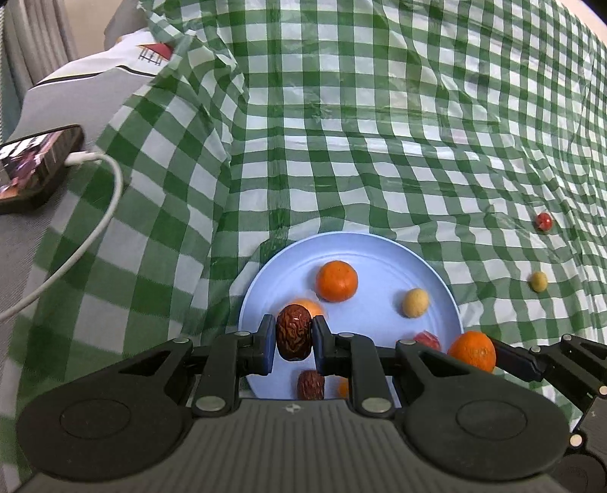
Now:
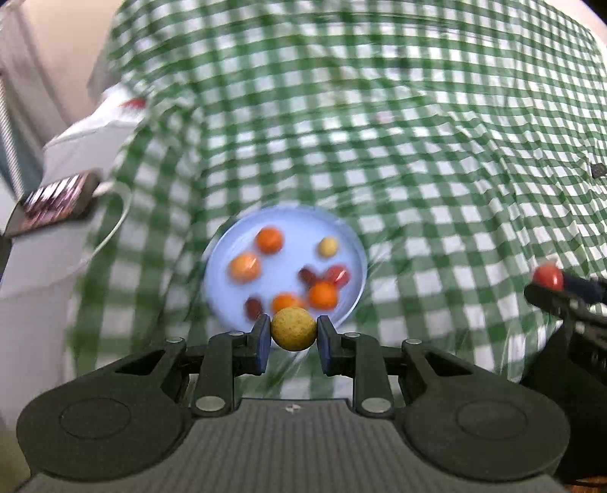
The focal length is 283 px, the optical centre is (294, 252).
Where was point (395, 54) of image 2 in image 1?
[477, 68]
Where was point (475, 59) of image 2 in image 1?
[549, 95]
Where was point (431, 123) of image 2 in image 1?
[505, 155]
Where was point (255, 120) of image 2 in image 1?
[310, 105]
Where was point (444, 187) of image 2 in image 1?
[524, 236]
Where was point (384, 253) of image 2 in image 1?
[475, 316]
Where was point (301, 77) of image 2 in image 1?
[373, 66]
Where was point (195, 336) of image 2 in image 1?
hidden
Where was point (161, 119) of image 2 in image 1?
[192, 73]
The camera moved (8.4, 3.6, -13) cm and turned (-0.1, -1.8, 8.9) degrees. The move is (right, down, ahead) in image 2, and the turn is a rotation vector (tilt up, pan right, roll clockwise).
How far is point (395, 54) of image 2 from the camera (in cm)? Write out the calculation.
Same point in image 1: (477, 68)
Lens distortion: too large to triangulate
Depth by eye ≈ 50.3 cm
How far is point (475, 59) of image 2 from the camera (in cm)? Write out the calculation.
Same point in image 1: (549, 95)
Lens distortion: too large to triangulate
Depth by eye ≈ 48.5 cm
